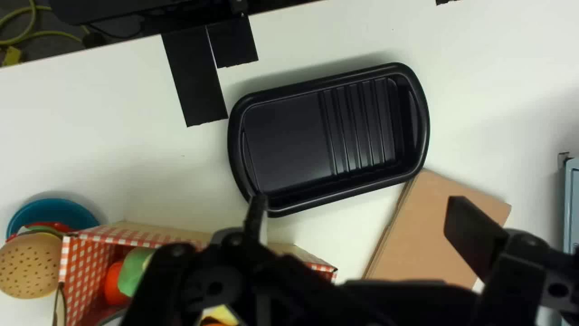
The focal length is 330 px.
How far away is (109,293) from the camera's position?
360 millimetres

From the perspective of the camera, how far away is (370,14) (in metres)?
0.41

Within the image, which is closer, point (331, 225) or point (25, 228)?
point (25, 228)

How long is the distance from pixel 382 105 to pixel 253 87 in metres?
0.17

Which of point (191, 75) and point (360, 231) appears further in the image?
point (360, 231)

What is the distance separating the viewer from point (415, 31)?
427mm

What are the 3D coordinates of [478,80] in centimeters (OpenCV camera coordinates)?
(25.9, -11.6, 45.9)

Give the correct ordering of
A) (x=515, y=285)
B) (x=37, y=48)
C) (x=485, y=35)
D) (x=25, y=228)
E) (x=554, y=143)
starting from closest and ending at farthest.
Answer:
(x=515, y=285)
(x=25, y=228)
(x=485, y=35)
(x=554, y=143)
(x=37, y=48)

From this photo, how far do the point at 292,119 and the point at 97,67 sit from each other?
0.740 feet

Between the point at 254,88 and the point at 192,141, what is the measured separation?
0.10 metres

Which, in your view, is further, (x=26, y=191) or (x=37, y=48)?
(x=37, y=48)

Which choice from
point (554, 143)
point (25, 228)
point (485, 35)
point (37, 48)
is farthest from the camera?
point (37, 48)

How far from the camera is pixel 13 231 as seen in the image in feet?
1.21

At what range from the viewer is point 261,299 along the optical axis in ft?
0.32

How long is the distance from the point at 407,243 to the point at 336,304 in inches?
17.12

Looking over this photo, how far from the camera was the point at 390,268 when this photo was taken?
478 millimetres

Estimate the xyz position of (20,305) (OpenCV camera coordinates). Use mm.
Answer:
(-323, 169, 397)

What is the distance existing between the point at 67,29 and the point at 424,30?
106.4cm

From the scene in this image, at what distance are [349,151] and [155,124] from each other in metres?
0.24

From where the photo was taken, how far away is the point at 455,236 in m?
0.15

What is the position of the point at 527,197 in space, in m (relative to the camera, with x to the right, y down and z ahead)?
(0.369, 0.052, 0.518)

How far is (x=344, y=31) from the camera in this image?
1.342 ft

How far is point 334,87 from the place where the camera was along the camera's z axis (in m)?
0.41
